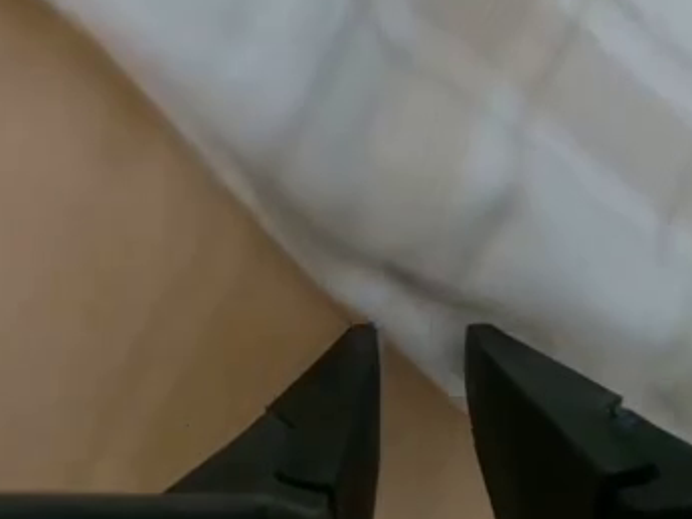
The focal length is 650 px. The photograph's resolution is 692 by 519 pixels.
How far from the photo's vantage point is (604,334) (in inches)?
4.68

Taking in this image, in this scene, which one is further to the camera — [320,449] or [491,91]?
[491,91]

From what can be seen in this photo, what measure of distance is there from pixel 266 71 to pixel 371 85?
0.69 inches

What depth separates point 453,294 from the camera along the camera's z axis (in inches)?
4.42

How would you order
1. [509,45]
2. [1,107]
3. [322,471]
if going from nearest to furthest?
[322,471] → [1,107] → [509,45]

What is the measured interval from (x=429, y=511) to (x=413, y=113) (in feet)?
0.225

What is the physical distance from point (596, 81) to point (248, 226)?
0.230 feet

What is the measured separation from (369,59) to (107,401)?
68 millimetres

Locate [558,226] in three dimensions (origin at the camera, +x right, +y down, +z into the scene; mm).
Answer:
(38, -6, 115)

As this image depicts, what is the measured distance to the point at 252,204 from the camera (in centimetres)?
10.4

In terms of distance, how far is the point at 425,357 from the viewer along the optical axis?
0.112 m

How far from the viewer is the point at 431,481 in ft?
0.374

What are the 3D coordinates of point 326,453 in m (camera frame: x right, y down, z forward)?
(-0.002, 0.019, 0.065)

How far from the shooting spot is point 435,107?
0.110 m

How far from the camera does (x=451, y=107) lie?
11.1 centimetres

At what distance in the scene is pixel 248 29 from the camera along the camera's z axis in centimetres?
9.9

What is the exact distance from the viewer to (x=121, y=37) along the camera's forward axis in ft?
0.308

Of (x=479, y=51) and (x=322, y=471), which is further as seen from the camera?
(x=479, y=51)

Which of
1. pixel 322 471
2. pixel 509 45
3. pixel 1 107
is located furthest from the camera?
pixel 509 45

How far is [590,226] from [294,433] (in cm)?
7.4

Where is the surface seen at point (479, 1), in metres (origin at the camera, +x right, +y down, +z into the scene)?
(0.024, -0.046, 0.113)

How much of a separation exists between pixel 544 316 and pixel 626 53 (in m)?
0.053

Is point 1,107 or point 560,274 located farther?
point 560,274
